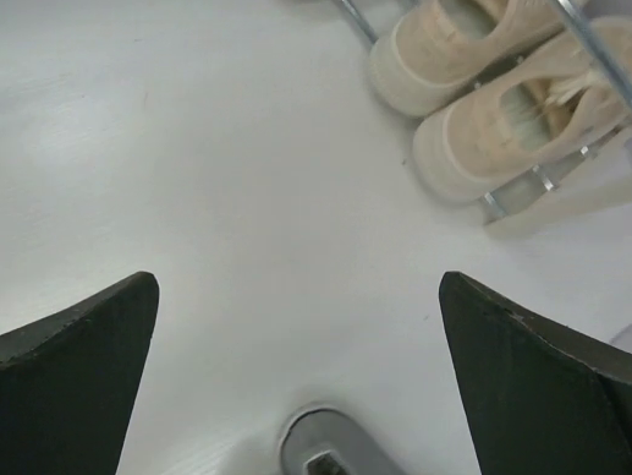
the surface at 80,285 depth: 14in
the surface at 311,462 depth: 12in
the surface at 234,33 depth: 17in
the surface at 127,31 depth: 16in
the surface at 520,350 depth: 4in
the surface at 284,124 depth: 16in
